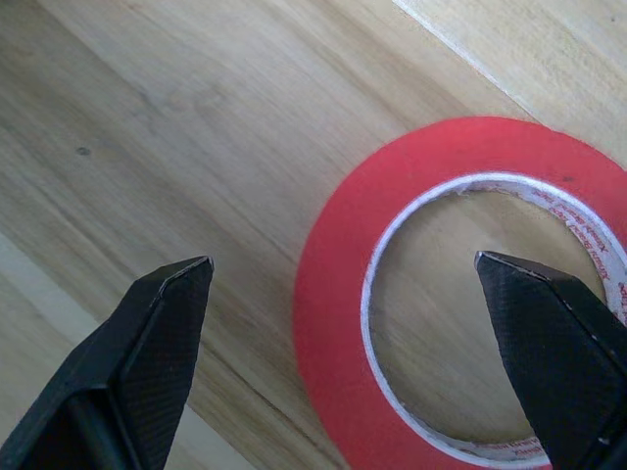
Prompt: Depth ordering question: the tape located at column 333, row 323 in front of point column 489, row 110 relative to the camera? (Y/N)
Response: Y.

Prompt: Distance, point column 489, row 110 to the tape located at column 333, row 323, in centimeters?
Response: 8.8 cm.

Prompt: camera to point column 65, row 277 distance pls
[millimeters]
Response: 114 mm.

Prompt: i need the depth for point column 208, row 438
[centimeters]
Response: 10.6 cm.

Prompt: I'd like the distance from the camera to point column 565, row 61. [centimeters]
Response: 13.2 cm.

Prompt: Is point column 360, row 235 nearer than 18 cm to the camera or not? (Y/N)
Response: Y.

